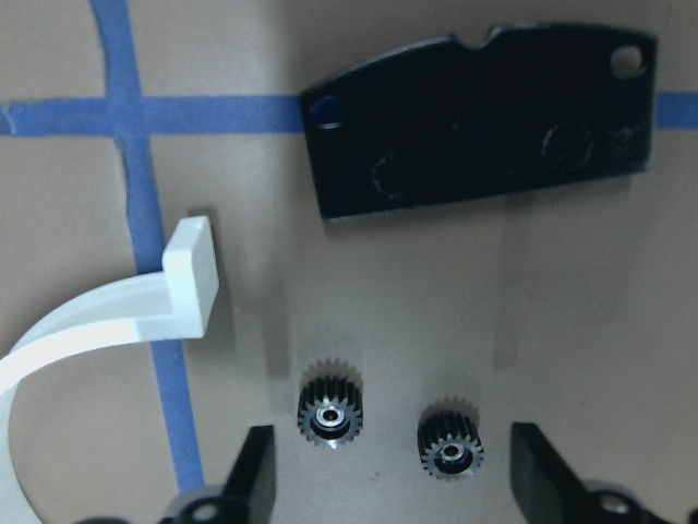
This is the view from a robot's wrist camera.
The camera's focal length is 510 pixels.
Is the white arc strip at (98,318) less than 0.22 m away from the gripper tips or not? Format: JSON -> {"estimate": true}
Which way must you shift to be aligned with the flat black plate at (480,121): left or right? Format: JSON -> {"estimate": "right"}
